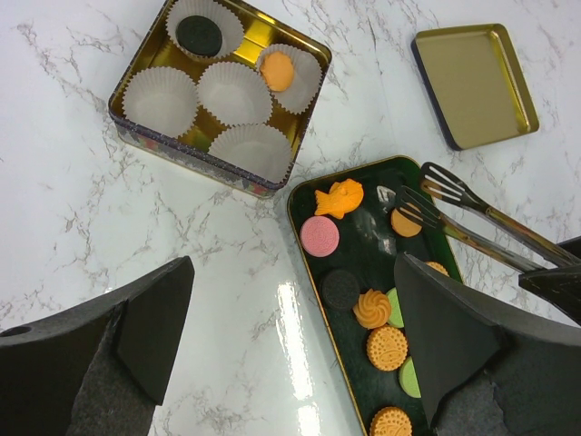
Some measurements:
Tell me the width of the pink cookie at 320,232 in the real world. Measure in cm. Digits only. 4.4
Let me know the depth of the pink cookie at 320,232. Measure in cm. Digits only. 38.5
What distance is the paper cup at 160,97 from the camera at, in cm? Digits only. 34.1
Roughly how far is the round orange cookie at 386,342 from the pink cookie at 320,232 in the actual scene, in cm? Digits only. 14.0
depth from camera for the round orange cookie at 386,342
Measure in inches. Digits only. 15.1
